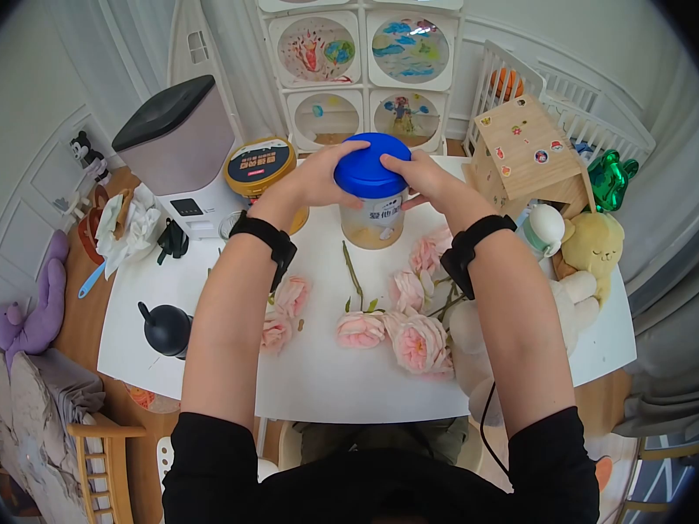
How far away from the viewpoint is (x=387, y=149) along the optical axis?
1.277 feet

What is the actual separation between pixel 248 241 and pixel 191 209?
30.2cm

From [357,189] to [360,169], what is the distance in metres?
0.031

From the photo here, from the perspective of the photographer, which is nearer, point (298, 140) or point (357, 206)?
point (357, 206)

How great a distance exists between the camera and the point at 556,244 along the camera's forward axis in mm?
320

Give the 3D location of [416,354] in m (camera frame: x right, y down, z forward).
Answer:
(0.096, 0.131, 0.358)

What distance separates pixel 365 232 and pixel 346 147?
166mm

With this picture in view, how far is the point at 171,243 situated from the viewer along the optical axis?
534mm

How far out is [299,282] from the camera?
0.440 metres

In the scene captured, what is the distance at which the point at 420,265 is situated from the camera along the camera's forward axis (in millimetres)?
462

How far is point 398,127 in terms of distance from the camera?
59.05 inches

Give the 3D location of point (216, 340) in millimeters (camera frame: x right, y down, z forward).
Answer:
(-115, 68, 206)

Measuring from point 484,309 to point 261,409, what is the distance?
380 millimetres

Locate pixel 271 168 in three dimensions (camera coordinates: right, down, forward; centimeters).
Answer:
(-12.7, -15.6, 41.1)

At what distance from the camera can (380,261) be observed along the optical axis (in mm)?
512

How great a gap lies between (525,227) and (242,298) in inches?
16.13

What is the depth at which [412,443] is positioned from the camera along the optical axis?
18.83 inches

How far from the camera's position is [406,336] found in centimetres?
37.4

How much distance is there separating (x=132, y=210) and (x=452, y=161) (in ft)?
2.673
